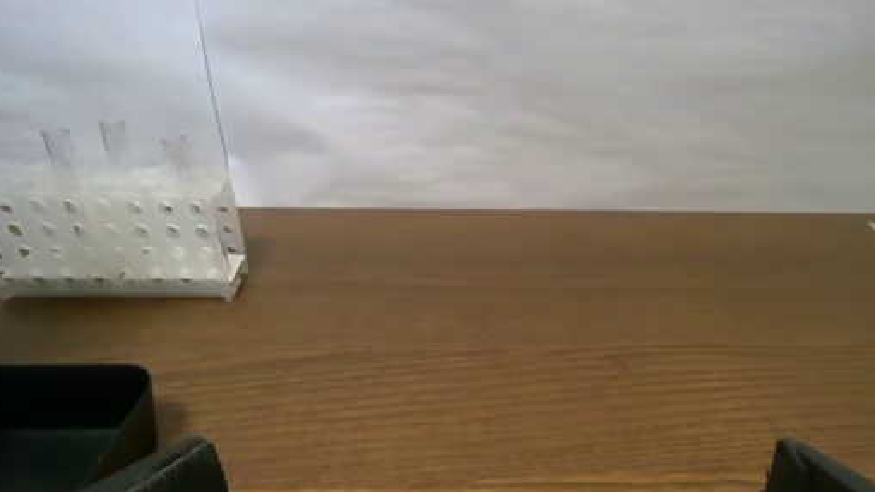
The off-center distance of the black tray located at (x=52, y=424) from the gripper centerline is 268 millimetres to the left.
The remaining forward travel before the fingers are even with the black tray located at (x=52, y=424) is 144 millimetres.
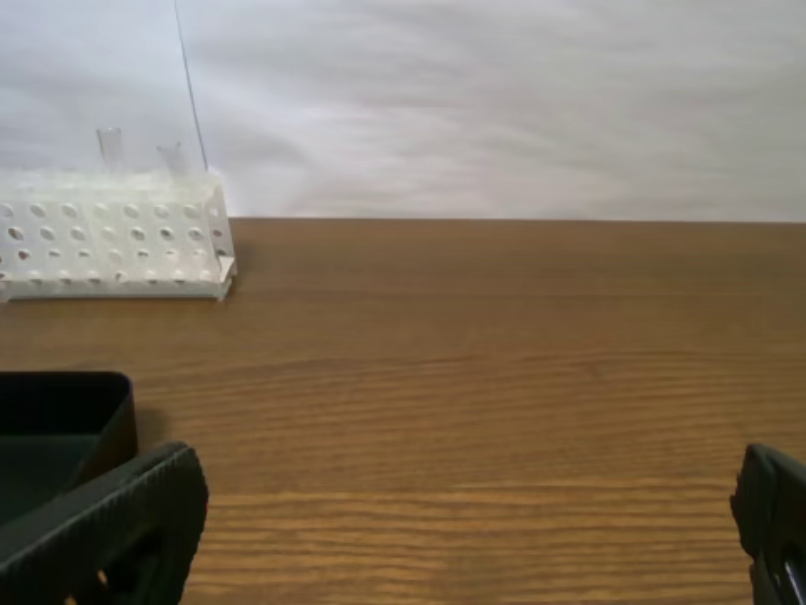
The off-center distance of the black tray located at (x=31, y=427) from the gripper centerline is 269 millimetres to the left.
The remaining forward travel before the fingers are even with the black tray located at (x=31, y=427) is 143 millimetres.
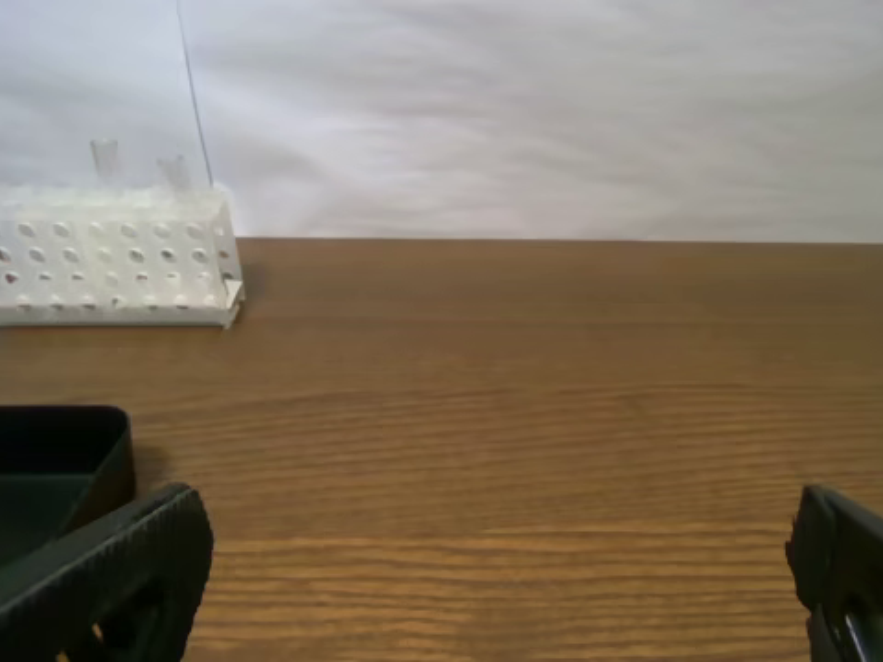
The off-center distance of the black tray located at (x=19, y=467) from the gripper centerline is 270 millimetres to the left.
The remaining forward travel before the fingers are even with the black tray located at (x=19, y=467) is 143 millimetres.
